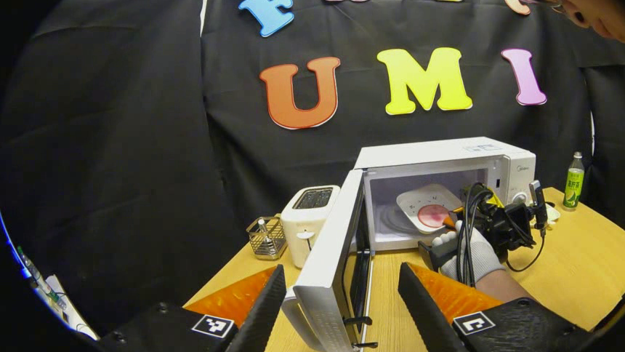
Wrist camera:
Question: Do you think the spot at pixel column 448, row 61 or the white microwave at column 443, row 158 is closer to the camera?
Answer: The white microwave at column 443, row 158.

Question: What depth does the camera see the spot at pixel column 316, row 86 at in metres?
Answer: 0.782 m.

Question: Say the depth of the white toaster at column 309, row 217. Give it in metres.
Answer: 0.453 m.

